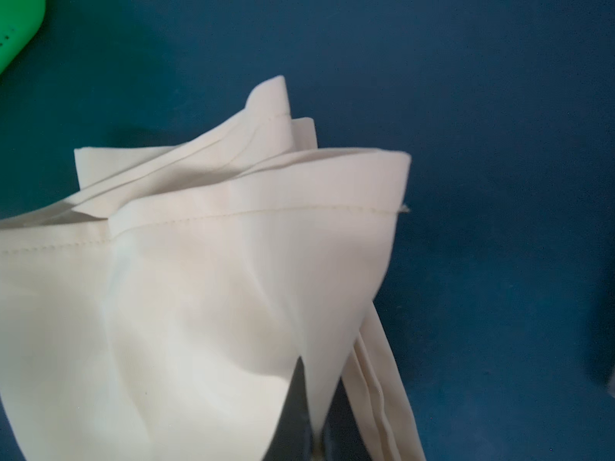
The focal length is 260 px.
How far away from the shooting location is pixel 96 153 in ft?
0.549

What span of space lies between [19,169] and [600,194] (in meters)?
0.412

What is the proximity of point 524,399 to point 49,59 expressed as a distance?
0.411 metres

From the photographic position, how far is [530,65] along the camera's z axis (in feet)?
0.530

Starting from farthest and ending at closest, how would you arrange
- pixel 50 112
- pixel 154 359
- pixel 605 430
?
pixel 50 112, pixel 605 430, pixel 154 359

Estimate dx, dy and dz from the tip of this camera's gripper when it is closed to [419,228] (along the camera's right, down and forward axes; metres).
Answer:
(0.072, -0.049, 0.073)

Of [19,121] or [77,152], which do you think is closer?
[77,152]

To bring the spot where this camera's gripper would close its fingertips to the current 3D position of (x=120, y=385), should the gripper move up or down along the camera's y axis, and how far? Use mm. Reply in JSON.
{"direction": "down", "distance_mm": 22}

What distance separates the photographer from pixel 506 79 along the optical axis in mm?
163

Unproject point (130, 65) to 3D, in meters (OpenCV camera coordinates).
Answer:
(-0.136, -0.120, 0.199)

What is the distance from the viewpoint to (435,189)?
16.7 centimetres

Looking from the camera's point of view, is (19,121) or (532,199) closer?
(532,199)

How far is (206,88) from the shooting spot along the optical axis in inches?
7.48

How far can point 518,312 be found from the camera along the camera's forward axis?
0.159 meters

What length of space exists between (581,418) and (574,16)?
0.234 m

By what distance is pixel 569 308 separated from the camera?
0.155m

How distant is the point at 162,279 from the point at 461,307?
172mm

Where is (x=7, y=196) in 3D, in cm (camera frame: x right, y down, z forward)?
(-23.7, -2.6, 20.9)

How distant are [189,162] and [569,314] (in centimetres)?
24.3

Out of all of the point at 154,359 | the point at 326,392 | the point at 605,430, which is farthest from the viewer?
the point at 605,430

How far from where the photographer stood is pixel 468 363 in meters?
0.162

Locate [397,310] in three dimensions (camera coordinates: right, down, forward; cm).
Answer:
(5.9, 4.8, 16.9)

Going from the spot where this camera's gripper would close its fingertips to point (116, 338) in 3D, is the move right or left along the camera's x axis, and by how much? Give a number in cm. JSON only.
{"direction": "left", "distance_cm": 9.2}

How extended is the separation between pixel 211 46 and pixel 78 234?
15.0 cm

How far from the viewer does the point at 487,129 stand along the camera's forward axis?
0.538 feet

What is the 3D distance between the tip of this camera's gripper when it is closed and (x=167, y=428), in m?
0.081

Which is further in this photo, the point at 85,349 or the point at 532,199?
the point at 532,199
